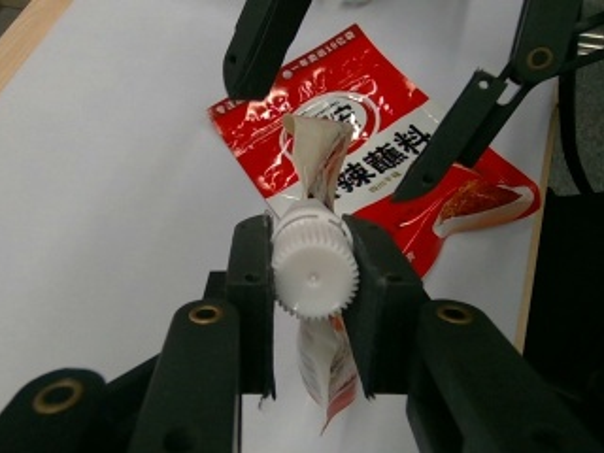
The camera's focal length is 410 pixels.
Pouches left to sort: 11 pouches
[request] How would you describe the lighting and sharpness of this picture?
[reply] Somewhat dim and slightly soft
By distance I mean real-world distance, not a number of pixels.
[request] So how far is point (359, 414) from point (384, 178)?
[reply] approx. 160 millimetres
[request] Can you measure point (512, 223) to the white ribbed cap at pixel (318, 284)?
[reply] approx. 249 millimetres
[request] Looking at this photo, would you say point (359, 414) is nearer to the camera than point (29, 102)? (Y/N)
[reply] Y
[request] For this photo, is the white ribbed cap at pixel (318, 284) or point (512, 223) closer to the camera?
[reply] the white ribbed cap at pixel (318, 284)
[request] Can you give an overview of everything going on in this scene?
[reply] Dark gripper jaws hold a spouted pouch by its white ribbed cap above a white surface. Behind it lies a red and white packet with Chinese characters, and two more dark jointed fingers reach in from the top.
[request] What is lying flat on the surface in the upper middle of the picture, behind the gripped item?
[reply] A red and white printed packet
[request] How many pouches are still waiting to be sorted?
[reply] There are 11 pouches left to sort.
